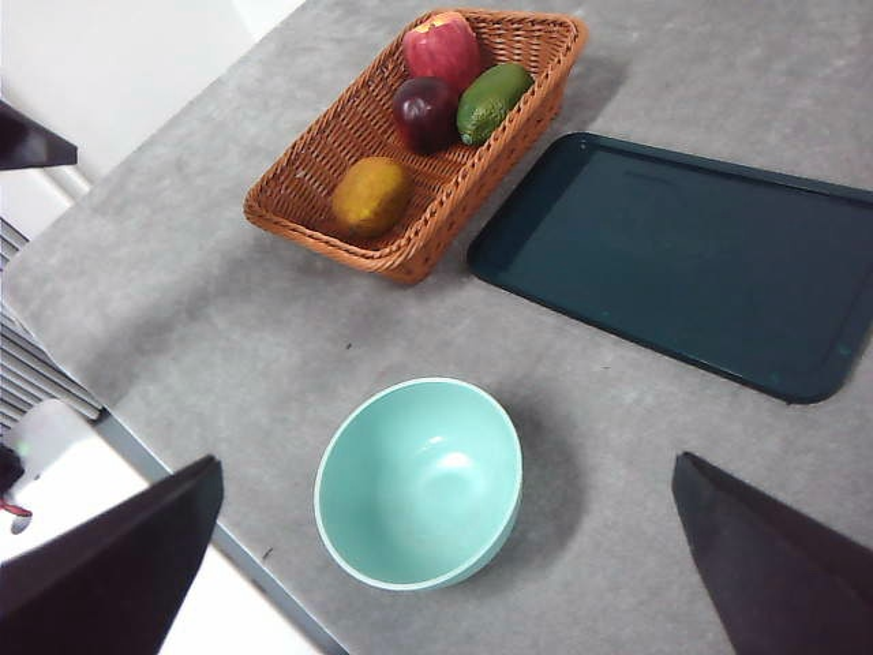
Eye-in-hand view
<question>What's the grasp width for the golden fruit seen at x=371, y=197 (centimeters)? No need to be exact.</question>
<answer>6</answer>
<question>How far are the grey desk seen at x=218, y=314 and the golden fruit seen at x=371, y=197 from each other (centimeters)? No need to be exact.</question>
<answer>18</answer>
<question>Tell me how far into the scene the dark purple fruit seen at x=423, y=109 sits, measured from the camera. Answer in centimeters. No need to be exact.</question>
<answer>52</answer>
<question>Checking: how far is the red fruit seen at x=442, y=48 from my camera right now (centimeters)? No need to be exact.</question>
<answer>54</answer>
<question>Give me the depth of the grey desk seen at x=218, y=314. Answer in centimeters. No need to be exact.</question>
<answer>54</answer>
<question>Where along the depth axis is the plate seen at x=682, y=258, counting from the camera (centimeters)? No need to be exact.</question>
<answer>42</answer>
